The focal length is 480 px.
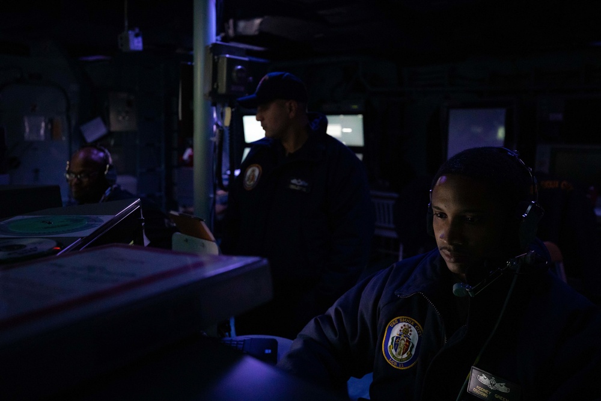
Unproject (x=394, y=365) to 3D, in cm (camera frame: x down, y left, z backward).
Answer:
(40, -23, -116)

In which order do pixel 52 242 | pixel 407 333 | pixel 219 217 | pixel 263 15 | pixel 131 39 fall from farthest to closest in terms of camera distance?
pixel 263 15 → pixel 219 217 → pixel 131 39 → pixel 407 333 → pixel 52 242

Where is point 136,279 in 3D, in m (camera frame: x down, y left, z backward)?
(0.07, 0.14, -0.41)

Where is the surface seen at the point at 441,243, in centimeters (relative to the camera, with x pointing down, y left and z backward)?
(11, -35, -118)

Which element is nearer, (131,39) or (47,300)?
(47,300)

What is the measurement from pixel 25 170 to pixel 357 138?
4.08 metres

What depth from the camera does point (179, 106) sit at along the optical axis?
2777 mm

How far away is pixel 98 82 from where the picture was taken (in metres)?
7.16

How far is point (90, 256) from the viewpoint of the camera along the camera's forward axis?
52cm

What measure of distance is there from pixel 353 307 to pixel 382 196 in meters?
3.95

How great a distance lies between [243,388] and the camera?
18.1 inches

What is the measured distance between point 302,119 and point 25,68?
16.1 ft

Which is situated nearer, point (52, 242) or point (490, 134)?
point (52, 242)

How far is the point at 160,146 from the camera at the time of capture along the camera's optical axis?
23.9 ft

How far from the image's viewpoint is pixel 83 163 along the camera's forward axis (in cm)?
254

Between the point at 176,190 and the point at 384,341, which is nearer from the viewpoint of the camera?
the point at 384,341

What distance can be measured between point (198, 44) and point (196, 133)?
0.48 m

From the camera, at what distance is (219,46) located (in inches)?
101

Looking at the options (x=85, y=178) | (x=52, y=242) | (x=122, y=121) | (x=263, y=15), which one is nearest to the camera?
(x=52, y=242)

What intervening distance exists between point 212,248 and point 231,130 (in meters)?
1.88

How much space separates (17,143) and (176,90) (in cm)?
247

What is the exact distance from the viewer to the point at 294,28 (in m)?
4.92

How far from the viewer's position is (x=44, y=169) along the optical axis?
5.88 metres
